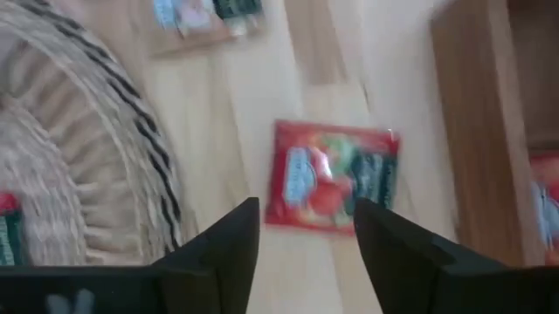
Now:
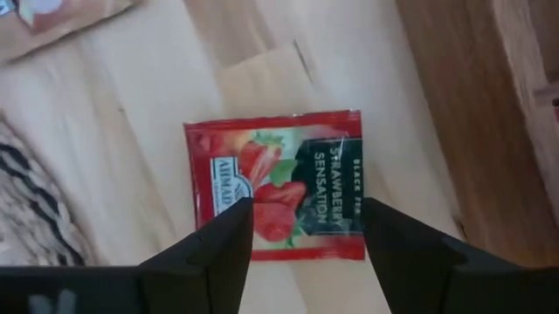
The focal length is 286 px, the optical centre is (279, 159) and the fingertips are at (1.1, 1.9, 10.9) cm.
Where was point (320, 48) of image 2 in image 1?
[378, 85]
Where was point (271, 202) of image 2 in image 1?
[326, 187]
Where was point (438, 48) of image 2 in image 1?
[460, 98]
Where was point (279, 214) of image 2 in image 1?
[330, 196]
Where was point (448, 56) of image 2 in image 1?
[466, 104]
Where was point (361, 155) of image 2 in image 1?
[397, 164]
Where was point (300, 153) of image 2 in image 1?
[353, 155]
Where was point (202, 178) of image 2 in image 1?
[280, 161]
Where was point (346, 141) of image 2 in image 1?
[388, 152]
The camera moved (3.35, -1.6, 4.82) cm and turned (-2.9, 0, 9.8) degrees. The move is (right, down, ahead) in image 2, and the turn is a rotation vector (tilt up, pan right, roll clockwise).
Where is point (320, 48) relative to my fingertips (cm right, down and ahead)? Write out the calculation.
In image 1: (378, 85)
Lens distortion: small
Corrected for the turn = (378, 85) rotated by (2.9, 0, -9.8) degrees = (364, 53)
Disparity in x = 364 − 320 = 44 px
Pixels from centre = 364 − 279 = 85 px
Depth = (focal length × move right − pixels from centre × move ahead) / disparity = (286 × 3.35 − 85 × 4.82) / 44 = (958.1 − 409.7) / 44 = 548.4 / 44 = 12.5 cm
Right of the camera = (x − centre x) × depth / focal length = (320 − 279) × 12.5 / 286 = 1.8 cm
Down from the camera = (y − centre y) × depth / focal length = (48 − 159) × 12.5 / 286 = -4.9 cm
Offset = (right, down, depth) − fingertips = (1.8, -4.9, 12.5) − (1.1, 1.9, 10.9) = (0.7, -6.8, 1.6) cm
Would closing now pinch that exact spot? no
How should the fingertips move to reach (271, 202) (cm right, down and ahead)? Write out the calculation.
In image 1: (326, 187)
Lens distortion: small
Corrected for the turn = (326, 187) rotated by (2.9, 0, -9.8) degrees = (329, 164)
Disparity in x = 329 − 271 = 58 px
Pixels from centre = 329 − 279 = 50 px
Depth = (focal length × move right − pixels from centre × move ahead) / disparity = (286 × 3.35 − 50 × 4.82) / 58 = (958.1 − 241) / 58 = 717.1 / 58 = 12.4 cm
Right of the camera = (x − centre x) × depth / focal length = (271 − 279) × 12.4 / 286 = -0.3 cm
Down from the camera = (y − centre y) × depth / focal length = (202 − 159) × 12.4 / 286 = 1.9 cm
Offset = (right, down, depth) − fingertips = (-0.3, 1.9, 12.4) − (1.1, 1.9, 10.9) = (-1.4, 0.0, 1.5) cm
Would closing now pinch that exact spot? maybe
